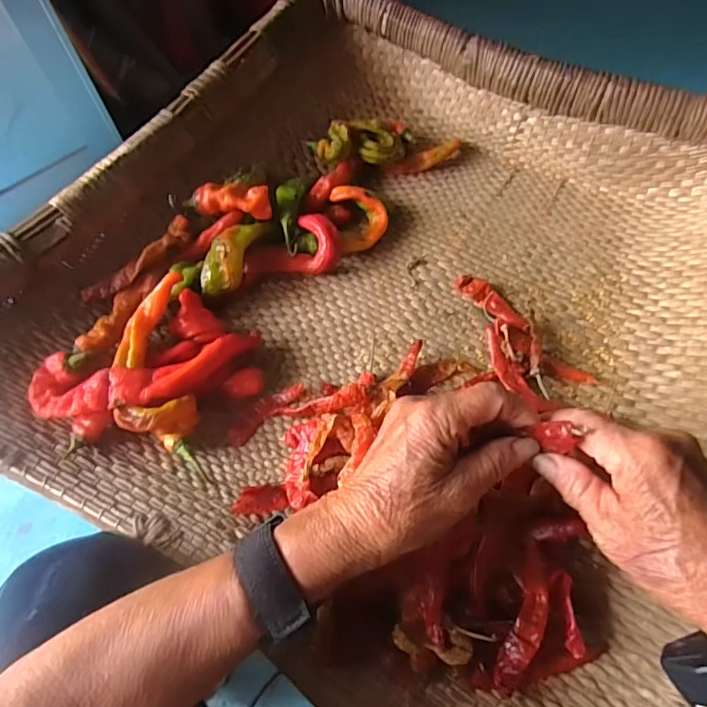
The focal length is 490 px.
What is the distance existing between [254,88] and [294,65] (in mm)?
62

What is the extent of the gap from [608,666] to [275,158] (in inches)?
21.31

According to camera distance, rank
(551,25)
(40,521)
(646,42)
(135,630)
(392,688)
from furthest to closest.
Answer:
(551,25)
(646,42)
(40,521)
(392,688)
(135,630)

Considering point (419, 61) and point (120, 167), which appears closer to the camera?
point (120, 167)

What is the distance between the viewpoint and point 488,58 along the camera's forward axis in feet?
1.674

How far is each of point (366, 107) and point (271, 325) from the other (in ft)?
1.068

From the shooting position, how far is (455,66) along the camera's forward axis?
1.751 ft

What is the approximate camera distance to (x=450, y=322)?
1.509 feet

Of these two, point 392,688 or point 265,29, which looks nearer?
point 392,688

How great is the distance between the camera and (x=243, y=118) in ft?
1.685

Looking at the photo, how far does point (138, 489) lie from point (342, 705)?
0.204m

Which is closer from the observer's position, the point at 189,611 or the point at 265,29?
the point at 189,611

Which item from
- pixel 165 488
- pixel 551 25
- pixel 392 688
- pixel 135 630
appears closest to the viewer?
pixel 135 630

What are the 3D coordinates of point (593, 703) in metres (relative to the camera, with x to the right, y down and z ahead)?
(0.151, 0.220, 0.308)

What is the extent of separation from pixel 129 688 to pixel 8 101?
3.339ft

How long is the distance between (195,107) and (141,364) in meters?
0.259

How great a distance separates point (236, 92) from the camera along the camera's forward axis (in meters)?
0.502

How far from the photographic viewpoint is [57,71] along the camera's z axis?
0.884 m

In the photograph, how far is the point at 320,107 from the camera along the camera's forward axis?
0.573m

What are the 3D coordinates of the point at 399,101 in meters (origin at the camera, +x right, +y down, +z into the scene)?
(0.057, -0.316, 0.615)

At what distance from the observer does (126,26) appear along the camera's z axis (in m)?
1.160

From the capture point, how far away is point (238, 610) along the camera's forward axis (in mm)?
236

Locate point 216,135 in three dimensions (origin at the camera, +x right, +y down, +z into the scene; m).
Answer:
(-0.139, -0.222, 0.498)
